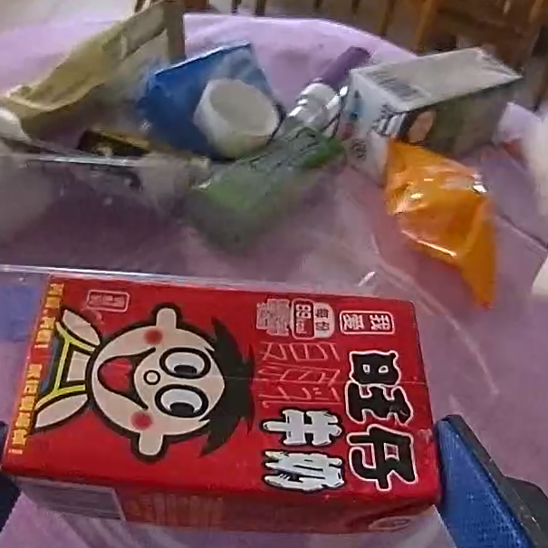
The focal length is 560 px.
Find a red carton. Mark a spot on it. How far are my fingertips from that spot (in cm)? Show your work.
Where the fingertips would meet: pixel (217, 430), depth ≈ 13.1 cm
Red carton: pixel (180, 407), depth ≈ 10.5 cm
Forward = object depth − fingertip depth = 10.5 − 13.1 = -2.6 cm
Right of the fingertips ≈ -0.7 cm
Down from the fingertips ≈ -1.1 cm
Distance = √(forward² + right² + down²) = √((-2.6)² + (-0.7)² + (-1.1)²) = 2.9 cm
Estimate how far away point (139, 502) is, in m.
0.101
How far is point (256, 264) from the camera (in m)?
0.222
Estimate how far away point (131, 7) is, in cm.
231.3
